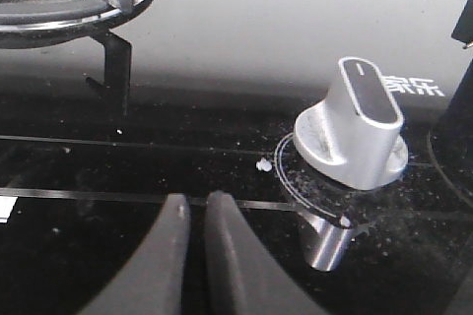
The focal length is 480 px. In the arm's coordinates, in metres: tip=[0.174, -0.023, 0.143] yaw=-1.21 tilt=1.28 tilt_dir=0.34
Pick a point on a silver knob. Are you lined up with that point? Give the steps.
Silver knob: at (348, 136)
Spot straight below the gripper: (183, 314)
Error right in the image ≈ 0.054 m
Error up in the image ≈ 0.053 m
Image right, in the arm's axes = (cos(yaw), sin(yaw)) = (cos(-1.21), sin(-1.21)) = (0.353, -0.936)
Image up, in the arm's axes = (-sin(yaw), cos(yaw)) = (0.936, 0.353)
Move = error right × image right + error up × image up = 0.054 × (0.353, -0.936) + 0.053 × (0.936, 0.353) = (0.069, -0.032) m
Goal = tip + move = (0.174, -0.023) + (0.069, -0.032) = (0.243, -0.055) m
Distance to move = √(0.069² + (-0.032)²) = 0.076 m
Lined up (within 0.02 m)? 0.076 ≥ 0.02, so no
